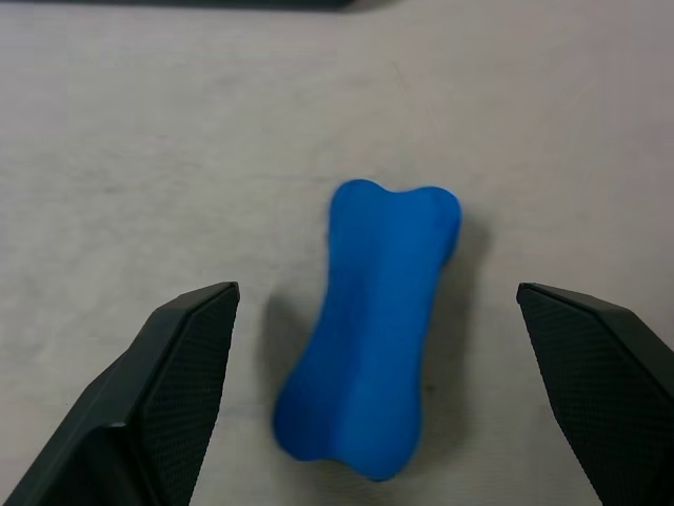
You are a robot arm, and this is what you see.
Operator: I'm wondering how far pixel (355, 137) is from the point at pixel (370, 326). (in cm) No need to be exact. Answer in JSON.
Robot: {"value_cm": 7}
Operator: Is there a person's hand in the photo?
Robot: No, there is no hand in view.
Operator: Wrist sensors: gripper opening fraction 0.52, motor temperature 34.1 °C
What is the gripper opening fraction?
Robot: It is 0.52.
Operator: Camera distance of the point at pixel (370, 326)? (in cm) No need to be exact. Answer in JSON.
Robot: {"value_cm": 10}
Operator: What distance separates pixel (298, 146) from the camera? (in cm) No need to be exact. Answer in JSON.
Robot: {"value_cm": 14}
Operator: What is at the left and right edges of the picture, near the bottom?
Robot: They are the dark fingers of a gripper.
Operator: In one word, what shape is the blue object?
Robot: Bone
